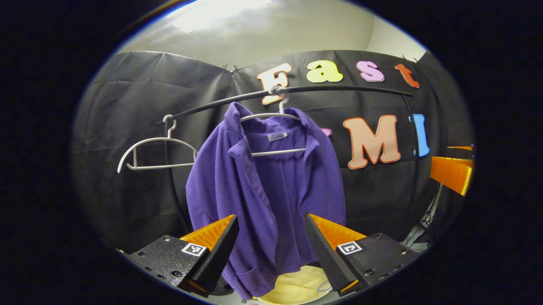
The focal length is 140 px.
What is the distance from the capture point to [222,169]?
8.12 inches

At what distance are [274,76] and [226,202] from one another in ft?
3.057

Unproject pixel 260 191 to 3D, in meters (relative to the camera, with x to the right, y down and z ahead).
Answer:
(-0.016, 0.062, 0.196)

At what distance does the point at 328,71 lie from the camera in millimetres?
631

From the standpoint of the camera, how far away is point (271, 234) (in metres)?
0.224

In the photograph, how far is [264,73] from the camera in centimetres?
83.5

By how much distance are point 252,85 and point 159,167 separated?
2.946 ft

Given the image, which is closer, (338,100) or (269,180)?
(269,180)

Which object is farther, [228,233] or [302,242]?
[302,242]

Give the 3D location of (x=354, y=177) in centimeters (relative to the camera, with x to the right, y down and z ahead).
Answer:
(42.8, 13.2, 59.5)

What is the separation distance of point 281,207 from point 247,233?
132 mm

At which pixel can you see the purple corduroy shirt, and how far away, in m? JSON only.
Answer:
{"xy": [271, 190], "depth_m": 0.313}

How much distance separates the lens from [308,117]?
313 mm

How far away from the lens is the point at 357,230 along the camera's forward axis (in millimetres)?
576

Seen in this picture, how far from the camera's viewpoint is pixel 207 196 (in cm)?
19.7

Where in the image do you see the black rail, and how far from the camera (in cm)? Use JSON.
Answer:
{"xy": [338, 87], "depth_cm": 27.9}

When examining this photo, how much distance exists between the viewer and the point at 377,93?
0.506 meters

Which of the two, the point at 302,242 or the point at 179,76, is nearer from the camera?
the point at 302,242

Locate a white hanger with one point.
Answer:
[271, 115]

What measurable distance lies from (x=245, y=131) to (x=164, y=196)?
562 millimetres
